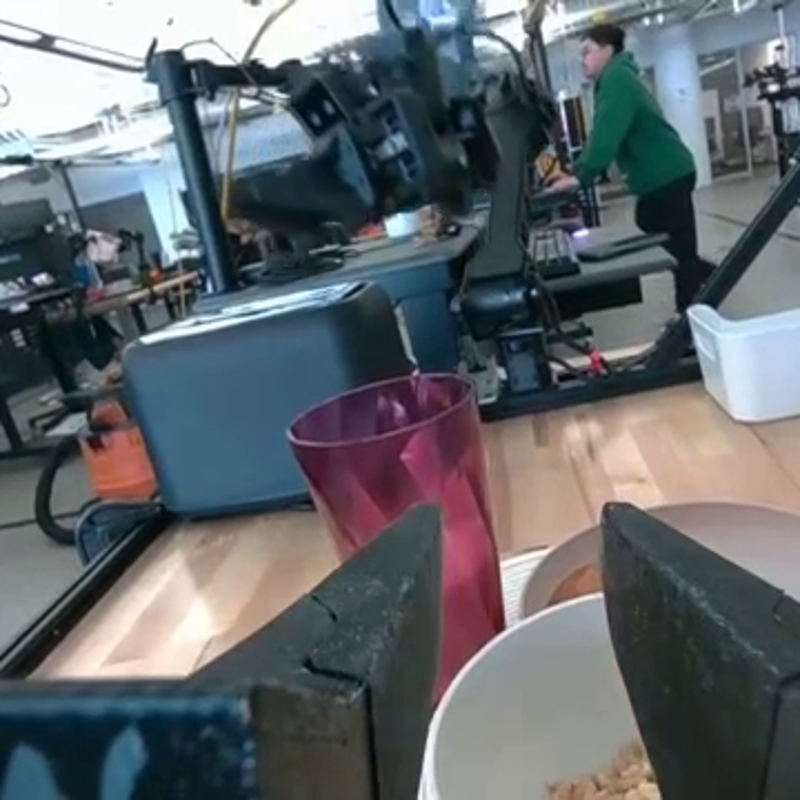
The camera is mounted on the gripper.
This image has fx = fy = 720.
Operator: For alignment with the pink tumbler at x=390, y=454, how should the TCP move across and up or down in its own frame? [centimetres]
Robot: 3.9 centimetres to the left / 6.6 centimetres down
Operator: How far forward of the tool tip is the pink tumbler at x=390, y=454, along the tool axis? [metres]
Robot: 0.181 metres
